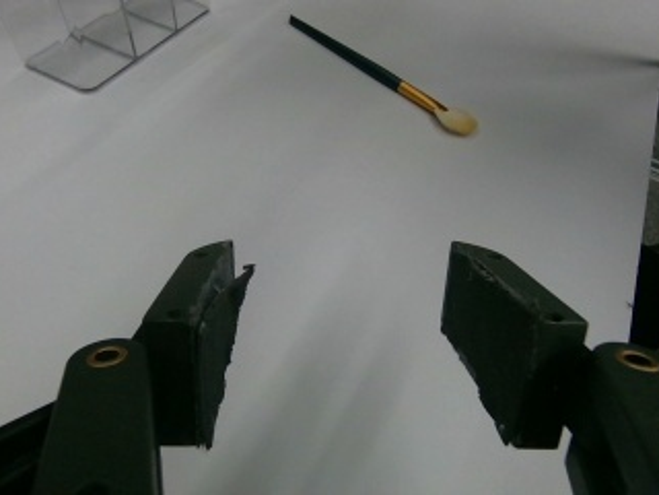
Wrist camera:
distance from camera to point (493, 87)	30.6 cm.
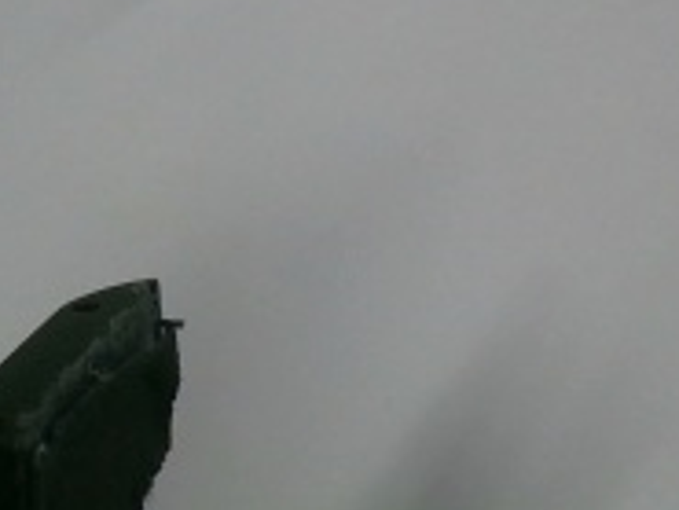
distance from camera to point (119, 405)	8.5 cm.
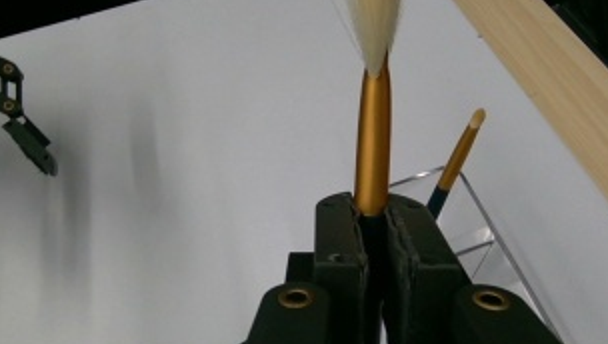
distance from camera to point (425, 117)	36.3 cm.
